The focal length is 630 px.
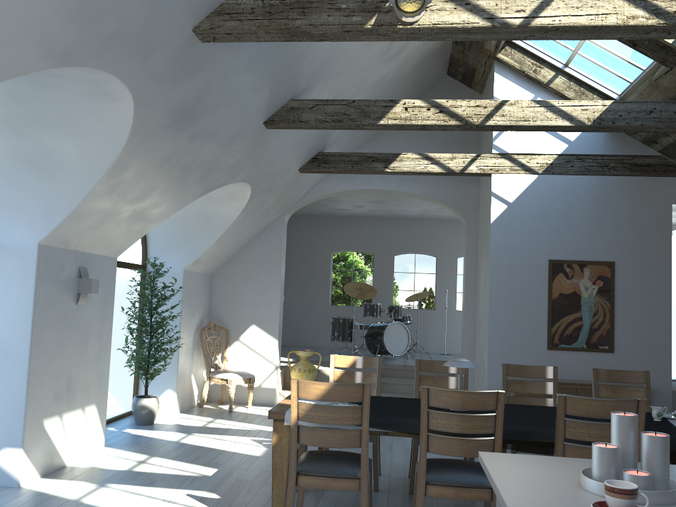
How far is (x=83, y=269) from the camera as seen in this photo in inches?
213

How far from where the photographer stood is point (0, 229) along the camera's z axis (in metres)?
4.80

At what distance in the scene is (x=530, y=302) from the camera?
24.2 feet

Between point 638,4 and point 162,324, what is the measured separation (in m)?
5.84

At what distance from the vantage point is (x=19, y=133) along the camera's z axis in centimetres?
446

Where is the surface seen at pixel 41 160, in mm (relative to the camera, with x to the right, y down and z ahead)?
(-2179, -681, 4606)

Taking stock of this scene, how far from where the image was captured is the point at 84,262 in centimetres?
544

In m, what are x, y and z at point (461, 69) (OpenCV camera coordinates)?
(1.67, -2.47, 8.52)

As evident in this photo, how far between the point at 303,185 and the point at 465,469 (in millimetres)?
5475

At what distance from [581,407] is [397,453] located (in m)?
3.14

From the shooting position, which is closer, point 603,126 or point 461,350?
point 603,126

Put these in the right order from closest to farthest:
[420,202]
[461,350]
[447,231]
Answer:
[461,350] → [420,202] → [447,231]

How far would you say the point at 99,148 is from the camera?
14.7ft

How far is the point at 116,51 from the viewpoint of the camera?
11.7 ft

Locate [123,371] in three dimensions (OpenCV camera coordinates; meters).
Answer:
(-2.56, 1.41, 7.49)

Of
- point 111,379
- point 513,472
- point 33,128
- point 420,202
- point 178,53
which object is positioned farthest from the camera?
point 420,202

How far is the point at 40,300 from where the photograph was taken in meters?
4.81

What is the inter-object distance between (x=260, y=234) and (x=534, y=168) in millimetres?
3861

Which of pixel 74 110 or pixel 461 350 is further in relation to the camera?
pixel 461 350

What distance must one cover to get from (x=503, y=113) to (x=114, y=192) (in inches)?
133

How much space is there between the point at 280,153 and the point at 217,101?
2.01 m

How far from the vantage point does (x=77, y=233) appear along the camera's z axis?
506 centimetres

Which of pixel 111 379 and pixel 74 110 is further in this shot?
pixel 111 379
